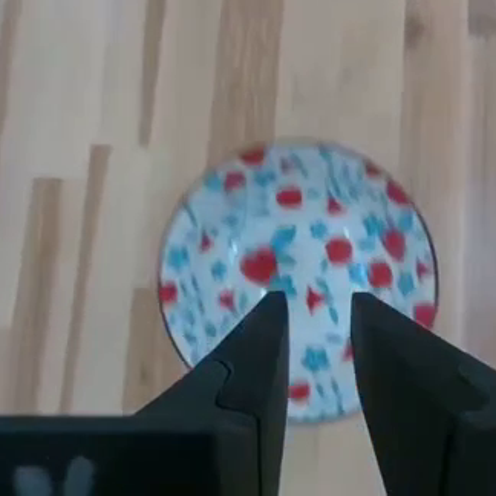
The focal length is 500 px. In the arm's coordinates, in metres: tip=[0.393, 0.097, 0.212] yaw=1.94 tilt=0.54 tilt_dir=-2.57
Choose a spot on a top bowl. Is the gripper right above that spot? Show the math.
Top bowl: at (300, 276)
Going straight down, the gripper lands at: (325, 307)
Gap right in the picture ≈ -0.012 m
Gap up in the picture ≈ 0.016 m
Picture right, in the arm's axes = (cos(yaw), sin(yaw)) = (cos(1.94), sin(1.94)) = (-0.361, 0.933)
Picture up, in the arm's axes = (-sin(yaw), cos(yaw)) = (-0.933, -0.361)
Move = gap right × picture right + gap up × picture up = -0.012 × (-0.361, 0.933) + 0.016 × (-0.933, -0.361) = (-0.011, -0.017) m
New position = tip + move = (0.393, 0.097) + (-0.011, -0.017) = (0.382, 0.080) m
Length of the move = √((-0.011)² + (-0.017)²) = 0.02025 m
Lined up (within 0.02 m)? 0.02025 ≥ 0.02, so no
